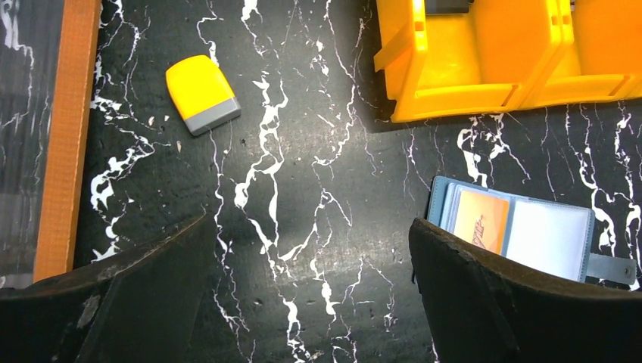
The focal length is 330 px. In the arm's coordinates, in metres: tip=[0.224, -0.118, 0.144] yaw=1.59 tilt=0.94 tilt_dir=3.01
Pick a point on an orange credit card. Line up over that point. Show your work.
Orange credit card: pixel (482, 209)
Where the gripper would land: (279, 211)
Offset right in the image ≈ 0.187 m
Offset up in the image ≈ 0.002 m
Image right, in the arm's axes = (cos(yaw), sin(yaw)) = (cos(1.59), sin(1.59)) = (-0.019, 1.000)
Image up, in the arm's axes = (-sin(yaw), cos(yaw)) = (-1.000, -0.019)
Move = offset right × image right + offset up × image up = 0.187 × (-0.019, 1.000) + 0.002 × (-1.000, -0.019) = (-0.006, 0.187) m
Target = tip + move = (0.224, -0.118) + (-0.006, 0.187) = (0.218, 0.069) m
Distance to move = √((-0.006)² + 0.187²) = 0.187 m
Already lined up (within 0.02 m)? 0.187 ≥ 0.02, so no
